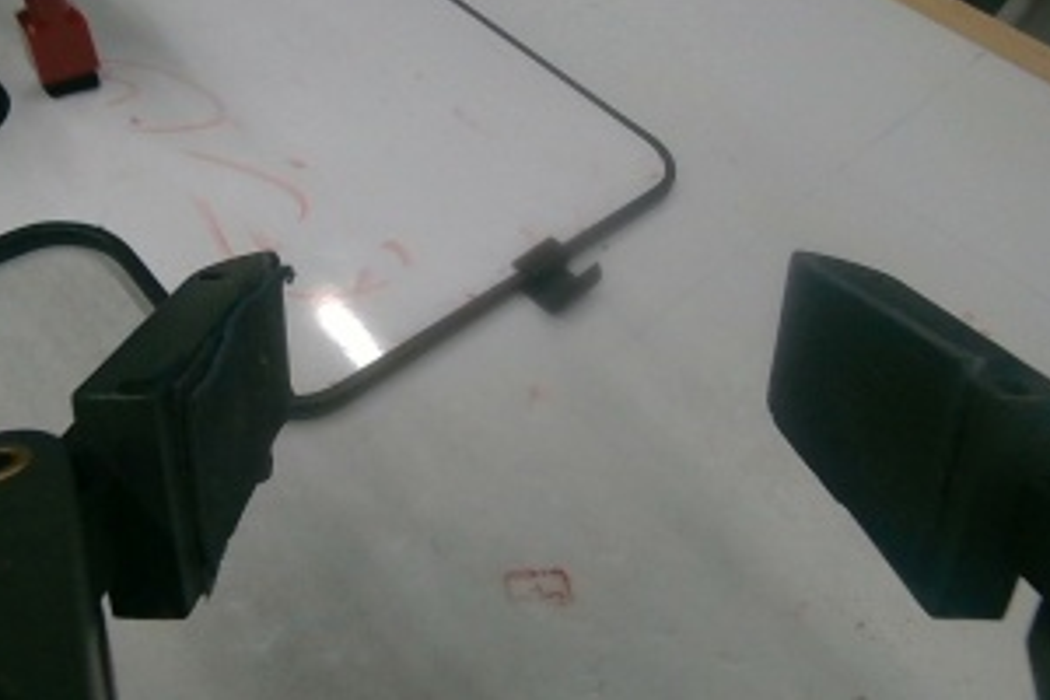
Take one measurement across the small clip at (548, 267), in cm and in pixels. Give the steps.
Physical size ≈ 1.8 cm
Opposite edges: (531, 250), (578, 297)
Size in pixels = √((578 − 531)² + (297 − 250)²) = 66 px
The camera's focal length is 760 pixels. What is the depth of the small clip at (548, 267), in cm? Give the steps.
Depth = focal length × physical size / size in pixels = 760 × 1.8 / 66 = 20.7 cm
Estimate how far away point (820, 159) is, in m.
0.272
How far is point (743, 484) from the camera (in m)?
0.178
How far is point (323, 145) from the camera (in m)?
0.225
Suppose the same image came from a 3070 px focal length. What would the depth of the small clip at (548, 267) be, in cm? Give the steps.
Depth = focal length × physical size / size in pixels = 3070 × 1.8 / 66 = 83.7 cm
